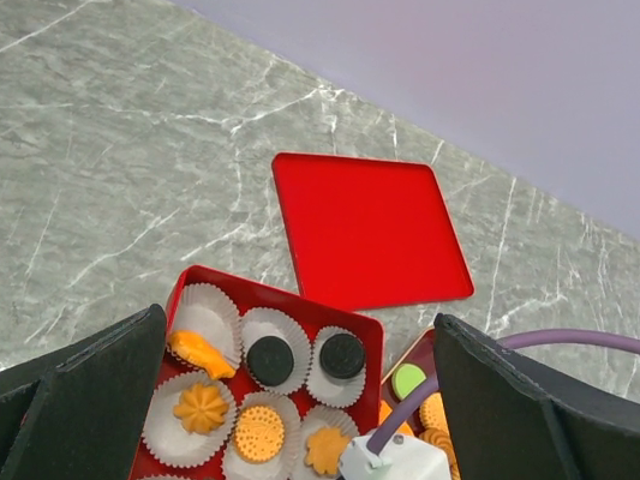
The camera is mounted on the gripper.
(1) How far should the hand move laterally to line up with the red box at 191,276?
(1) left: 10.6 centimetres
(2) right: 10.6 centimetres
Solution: 1
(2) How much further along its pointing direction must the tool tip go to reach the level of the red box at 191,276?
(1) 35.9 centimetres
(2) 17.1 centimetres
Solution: 2
